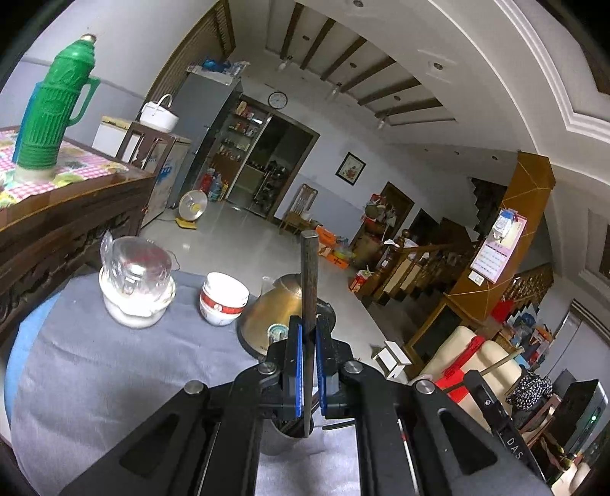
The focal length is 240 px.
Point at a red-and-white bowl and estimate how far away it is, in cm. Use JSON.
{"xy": [223, 301], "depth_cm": 50.8}
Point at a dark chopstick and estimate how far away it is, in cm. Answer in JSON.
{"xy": [308, 275], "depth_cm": 9.7}
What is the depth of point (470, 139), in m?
2.184
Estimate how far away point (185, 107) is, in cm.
198.4
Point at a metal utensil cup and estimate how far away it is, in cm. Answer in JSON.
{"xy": [284, 439], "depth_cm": 28.4}
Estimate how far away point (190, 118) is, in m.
2.059
